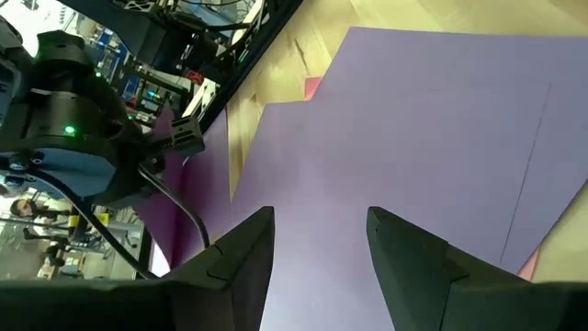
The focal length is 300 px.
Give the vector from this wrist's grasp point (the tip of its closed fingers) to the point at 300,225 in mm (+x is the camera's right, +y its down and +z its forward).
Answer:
(-6, 32, 156)

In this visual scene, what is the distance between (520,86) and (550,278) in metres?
0.097

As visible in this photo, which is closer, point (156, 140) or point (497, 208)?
point (497, 208)

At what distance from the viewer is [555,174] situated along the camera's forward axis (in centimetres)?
13.6

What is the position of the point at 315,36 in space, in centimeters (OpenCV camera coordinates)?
(2.3, -15.4, 34.8)

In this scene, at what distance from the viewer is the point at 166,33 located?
40.0 centimetres

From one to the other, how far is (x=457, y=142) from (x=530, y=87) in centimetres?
4.4

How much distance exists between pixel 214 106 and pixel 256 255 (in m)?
0.481

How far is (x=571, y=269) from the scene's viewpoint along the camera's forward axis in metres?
0.122

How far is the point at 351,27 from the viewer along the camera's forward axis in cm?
29.8

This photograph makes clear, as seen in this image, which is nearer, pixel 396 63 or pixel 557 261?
pixel 557 261

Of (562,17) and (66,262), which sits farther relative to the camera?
(66,262)

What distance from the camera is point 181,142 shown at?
34.6 centimetres

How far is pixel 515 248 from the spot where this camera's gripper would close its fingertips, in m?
0.099

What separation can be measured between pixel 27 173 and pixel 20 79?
70 mm

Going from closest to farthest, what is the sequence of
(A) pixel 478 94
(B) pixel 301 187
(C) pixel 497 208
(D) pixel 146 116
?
(C) pixel 497 208 → (A) pixel 478 94 → (B) pixel 301 187 → (D) pixel 146 116

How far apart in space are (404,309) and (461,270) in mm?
26

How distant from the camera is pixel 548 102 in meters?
0.147

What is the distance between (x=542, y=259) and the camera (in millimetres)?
130

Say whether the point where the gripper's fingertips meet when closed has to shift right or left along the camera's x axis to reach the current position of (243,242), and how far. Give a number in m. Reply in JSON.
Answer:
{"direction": "left", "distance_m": 0.023}

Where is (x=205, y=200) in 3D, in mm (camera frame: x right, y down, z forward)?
(-141, 51, 461)

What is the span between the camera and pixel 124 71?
3.241 meters

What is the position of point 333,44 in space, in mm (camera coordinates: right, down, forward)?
(39, -131, 315)

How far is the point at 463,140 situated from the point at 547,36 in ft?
0.217

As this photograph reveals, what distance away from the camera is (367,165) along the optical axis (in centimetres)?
22.6

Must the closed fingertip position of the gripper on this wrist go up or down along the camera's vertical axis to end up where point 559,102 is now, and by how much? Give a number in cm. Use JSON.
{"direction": "up", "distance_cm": 5.1}

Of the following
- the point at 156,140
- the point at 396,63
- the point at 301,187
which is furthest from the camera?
the point at 156,140
